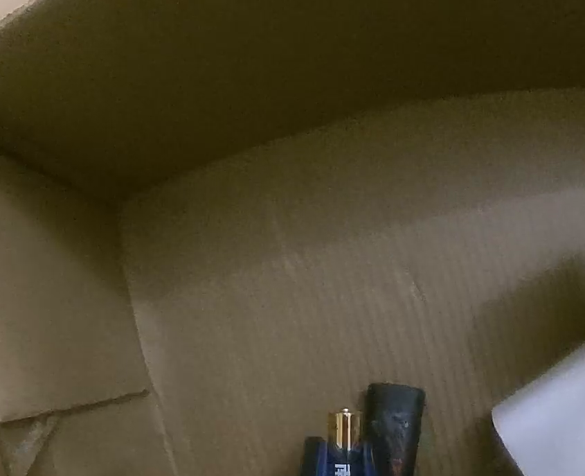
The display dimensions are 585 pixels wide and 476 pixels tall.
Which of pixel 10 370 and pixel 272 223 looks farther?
pixel 272 223

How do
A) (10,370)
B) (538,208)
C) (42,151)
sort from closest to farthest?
(10,370), (42,151), (538,208)

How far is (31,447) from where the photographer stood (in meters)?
0.08

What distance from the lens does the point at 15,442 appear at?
80 mm

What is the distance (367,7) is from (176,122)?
6.7 cm

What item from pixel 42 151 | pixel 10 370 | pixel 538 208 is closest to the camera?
pixel 10 370

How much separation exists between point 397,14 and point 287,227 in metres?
0.08

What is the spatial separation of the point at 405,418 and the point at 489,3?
129mm

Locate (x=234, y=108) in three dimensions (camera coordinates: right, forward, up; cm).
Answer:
(-1.9, 13.4, 4.2)

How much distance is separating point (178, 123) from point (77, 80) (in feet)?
0.14

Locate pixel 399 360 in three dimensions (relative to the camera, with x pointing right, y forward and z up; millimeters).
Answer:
(36, 136, -41)

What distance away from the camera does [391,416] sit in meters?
0.12

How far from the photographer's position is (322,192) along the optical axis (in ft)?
0.51

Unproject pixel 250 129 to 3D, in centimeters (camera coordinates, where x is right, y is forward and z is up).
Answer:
(-1.5, 15.0, 3.9)

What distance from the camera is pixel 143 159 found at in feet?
0.48

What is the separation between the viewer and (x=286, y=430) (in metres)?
0.14

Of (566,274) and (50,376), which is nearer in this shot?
(50,376)

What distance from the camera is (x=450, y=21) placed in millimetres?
108

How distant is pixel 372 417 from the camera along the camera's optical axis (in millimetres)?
125

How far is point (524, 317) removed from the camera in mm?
131

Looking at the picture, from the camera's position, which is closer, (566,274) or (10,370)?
(10,370)

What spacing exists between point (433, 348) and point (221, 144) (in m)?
0.10

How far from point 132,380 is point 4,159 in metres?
0.09
